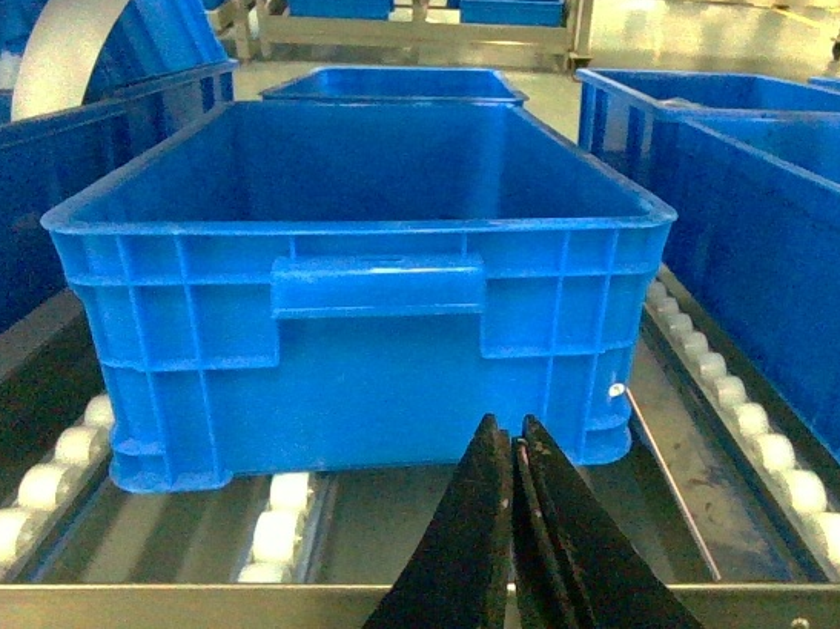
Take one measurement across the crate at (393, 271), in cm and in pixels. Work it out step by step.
Real size ≈ 29.3 cm
Edge pixels: (74, 293), (661, 254)
Size in pixels = sqrt((661 - 74)^2 + (293 - 254)^2) = 588 px
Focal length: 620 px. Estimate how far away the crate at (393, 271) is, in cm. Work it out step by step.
Depth = focal length * real size / size in pixels = 620 * 29.3 / 588 = 30.9 cm
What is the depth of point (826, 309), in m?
0.403
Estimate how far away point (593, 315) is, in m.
0.332
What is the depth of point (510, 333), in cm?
33.0
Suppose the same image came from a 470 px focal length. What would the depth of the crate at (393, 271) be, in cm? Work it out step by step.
Depth = focal length * real size / size in pixels = 470 * 29.3 / 588 = 23.4 cm
